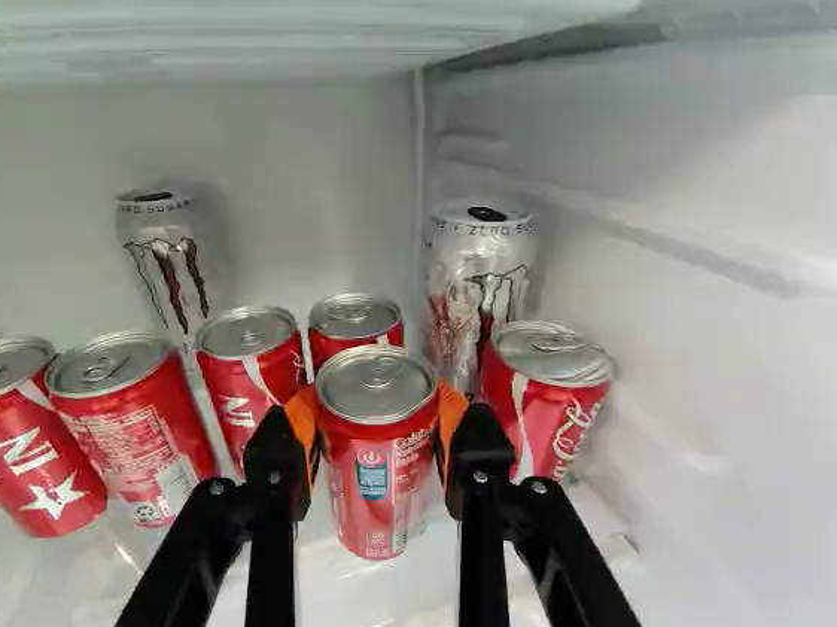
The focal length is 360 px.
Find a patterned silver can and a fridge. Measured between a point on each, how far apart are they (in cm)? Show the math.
Patterned silver can: at (481, 243), depth: about 18.4 cm
Fridge: at (639, 99), depth: about 14.8 cm
Difference in the image plane: about 7.8 cm
Depth difference = 18.4 - 14.8 = 3.6 cm
Total distance = sqrt(difference in the image plane^2 + depth difference^2) = sqrt(7.8^2 + 3.6^2) = 8.6 cm
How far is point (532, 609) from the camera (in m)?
0.167
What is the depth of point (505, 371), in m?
0.168
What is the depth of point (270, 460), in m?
0.120
